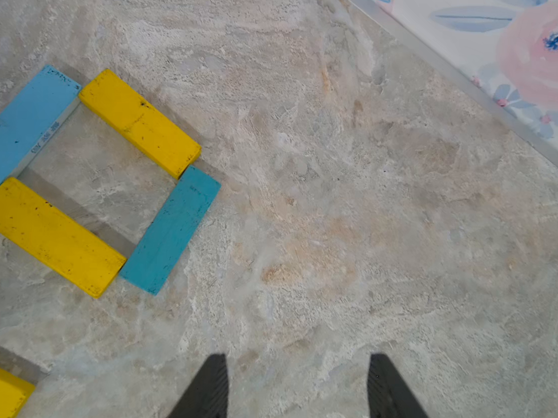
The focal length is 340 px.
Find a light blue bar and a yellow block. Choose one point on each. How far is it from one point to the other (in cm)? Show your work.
Light blue bar: at (10, 143), depth ≈ 22.8 cm
Yellow block: at (114, 100), depth ≈ 25.5 cm
Gap in the image plane ≈ 6.4 cm
Depth gap = 25.5 - 22.8 = 2.7 cm
Total distance = √(gap in the image plane² + depth gap²) = √(6.4² + 2.7²) = 6.9 cm
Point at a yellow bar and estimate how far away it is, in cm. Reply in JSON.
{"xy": [17, 211], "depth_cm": 22.1}
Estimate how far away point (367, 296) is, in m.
0.31
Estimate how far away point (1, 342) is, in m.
0.22
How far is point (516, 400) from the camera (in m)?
0.35
